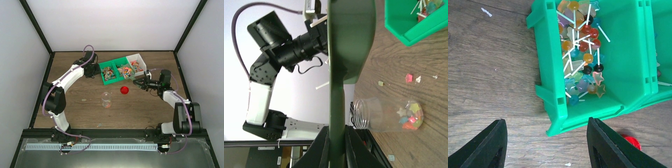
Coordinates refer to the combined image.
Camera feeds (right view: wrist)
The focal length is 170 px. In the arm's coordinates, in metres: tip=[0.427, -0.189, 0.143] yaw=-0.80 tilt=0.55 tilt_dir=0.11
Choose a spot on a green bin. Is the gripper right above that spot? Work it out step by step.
Green bin: pixel (629, 29)
Where the gripper would land: (512, 94)
Error right in the picture: about 0.130 m
Error up in the picture: about 0.080 m
Picture right, in the arm's axes = (cos(yaw), sin(yaw)) = (cos(-0.80), sin(-0.80)) = (0.697, -0.717)
Picture up, in the arm's axes = (-sin(yaw), cos(yaw)) = (0.717, 0.697)
Move = error right * picture right + error up * picture up = 0.130 * (0.697, -0.717) + 0.080 * (0.717, 0.697) = (0.148, -0.037) m
Target = tip + move = (0.427, -0.189) + (0.148, -0.037) = (0.575, -0.226) m
Length of the move = sqrt(0.148^2 + (-0.037)^2) = 0.153 m
Lined up (within 0.02 m)? 0.153 >= 0.02, so no
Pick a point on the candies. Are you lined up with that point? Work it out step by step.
Candies: pixel (580, 50)
Where the gripper would land: (512, 94)
Error right in the picture: about 0.097 m
Error up in the picture: about 0.059 m
Picture right, in the arm's axes = (cos(yaw), sin(yaw)) = (cos(-0.80), sin(-0.80)) = (0.697, -0.717)
Picture up, in the arm's axes = (-sin(yaw), cos(yaw)) = (0.717, 0.697)
Move = error right * picture right + error up * picture up = 0.097 * (0.697, -0.717) + 0.059 * (0.717, 0.697) = (0.110, -0.028) m
Target = tip + move = (0.427, -0.189) + (0.110, -0.028) = (0.537, -0.217) m
Length of the move = sqrt(0.110^2 + (-0.028)^2) = 0.114 m
Lined up (within 0.02 m)? 0.114 >= 0.02, so no
